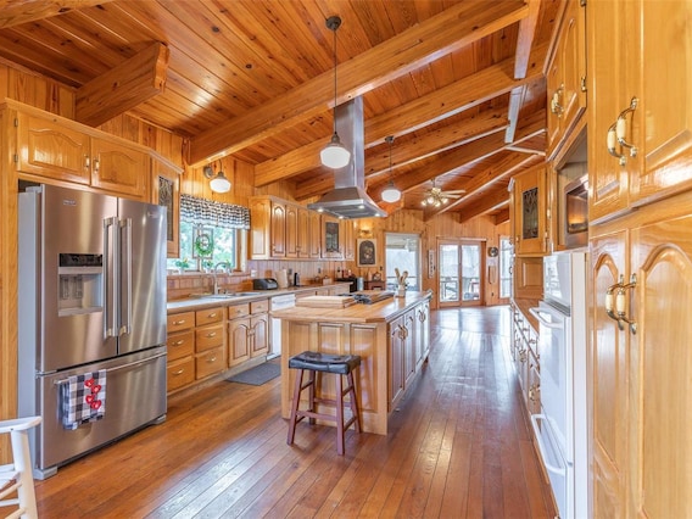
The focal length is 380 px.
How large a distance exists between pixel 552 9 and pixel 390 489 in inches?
144

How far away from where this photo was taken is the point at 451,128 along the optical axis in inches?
202

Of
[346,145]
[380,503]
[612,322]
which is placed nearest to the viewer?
[612,322]

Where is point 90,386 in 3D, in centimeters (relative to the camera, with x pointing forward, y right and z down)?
(245, -162, 81)

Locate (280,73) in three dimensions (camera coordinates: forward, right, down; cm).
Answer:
(330, -56, -160)

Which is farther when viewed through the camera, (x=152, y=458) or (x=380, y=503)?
(x=152, y=458)

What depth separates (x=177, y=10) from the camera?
2.42 meters

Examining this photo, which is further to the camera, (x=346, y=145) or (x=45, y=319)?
(x=346, y=145)

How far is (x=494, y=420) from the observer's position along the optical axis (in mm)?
3028

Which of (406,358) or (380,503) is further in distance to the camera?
(406,358)

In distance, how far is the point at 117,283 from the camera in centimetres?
264

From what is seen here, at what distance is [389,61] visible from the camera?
308 cm

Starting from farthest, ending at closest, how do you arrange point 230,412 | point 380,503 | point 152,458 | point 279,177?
1. point 279,177
2. point 230,412
3. point 152,458
4. point 380,503

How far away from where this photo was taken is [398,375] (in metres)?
3.16

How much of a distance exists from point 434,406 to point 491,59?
3.29 m

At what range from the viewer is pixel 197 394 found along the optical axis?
3740mm

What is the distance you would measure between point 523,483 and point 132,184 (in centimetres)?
337

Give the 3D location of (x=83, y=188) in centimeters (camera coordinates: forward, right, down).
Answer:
(264, -179, -49)

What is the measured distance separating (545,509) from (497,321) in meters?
6.25

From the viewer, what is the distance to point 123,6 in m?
2.34

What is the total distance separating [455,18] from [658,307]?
2761 millimetres

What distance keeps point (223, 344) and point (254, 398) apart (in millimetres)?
775

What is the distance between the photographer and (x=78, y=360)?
7.97 ft
